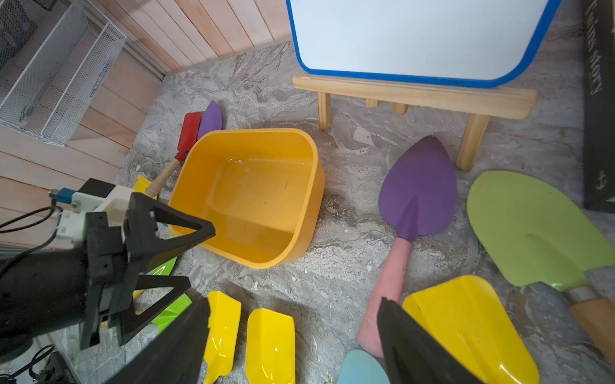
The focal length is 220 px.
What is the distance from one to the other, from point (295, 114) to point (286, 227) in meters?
0.189

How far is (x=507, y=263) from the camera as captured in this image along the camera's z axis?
18.8cm

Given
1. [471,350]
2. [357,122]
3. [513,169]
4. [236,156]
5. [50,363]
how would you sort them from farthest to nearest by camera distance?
[50,363], [236,156], [357,122], [513,169], [471,350]

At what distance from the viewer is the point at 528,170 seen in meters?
0.208

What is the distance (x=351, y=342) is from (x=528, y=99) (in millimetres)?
245

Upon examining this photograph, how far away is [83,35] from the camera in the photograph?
1.804 ft

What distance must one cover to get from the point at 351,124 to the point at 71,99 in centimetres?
68.0

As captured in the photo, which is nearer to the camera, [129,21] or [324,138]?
[324,138]

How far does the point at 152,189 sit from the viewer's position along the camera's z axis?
44.1cm

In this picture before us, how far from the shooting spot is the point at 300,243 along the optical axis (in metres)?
0.246

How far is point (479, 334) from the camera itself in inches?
7.04

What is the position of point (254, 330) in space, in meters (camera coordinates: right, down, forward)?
(-0.049, 0.159, 0.259)

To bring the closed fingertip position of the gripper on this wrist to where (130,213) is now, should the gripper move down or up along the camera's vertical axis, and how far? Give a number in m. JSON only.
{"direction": "up", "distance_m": 0.032}

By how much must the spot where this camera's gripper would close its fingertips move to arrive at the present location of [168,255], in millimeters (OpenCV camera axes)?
(-107, 1, 86)

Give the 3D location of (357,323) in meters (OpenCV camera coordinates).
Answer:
(0.067, 0.135, 0.231)

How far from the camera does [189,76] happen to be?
629 mm

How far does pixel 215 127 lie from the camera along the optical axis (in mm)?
465

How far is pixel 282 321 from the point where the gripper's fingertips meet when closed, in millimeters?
179

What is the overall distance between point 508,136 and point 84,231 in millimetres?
406

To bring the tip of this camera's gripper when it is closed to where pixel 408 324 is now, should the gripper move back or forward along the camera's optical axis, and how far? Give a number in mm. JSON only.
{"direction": "back", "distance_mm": 20}

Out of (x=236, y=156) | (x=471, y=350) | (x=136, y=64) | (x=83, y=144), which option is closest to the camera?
(x=471, y=350)

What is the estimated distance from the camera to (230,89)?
0.502 metres

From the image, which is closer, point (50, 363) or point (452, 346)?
point (452, 346)

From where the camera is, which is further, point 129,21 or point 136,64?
point 136,64

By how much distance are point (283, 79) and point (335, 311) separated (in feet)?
1.265

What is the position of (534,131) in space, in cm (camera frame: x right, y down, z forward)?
(24.0, -5.4, 21.5)

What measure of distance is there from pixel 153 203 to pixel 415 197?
0.264m
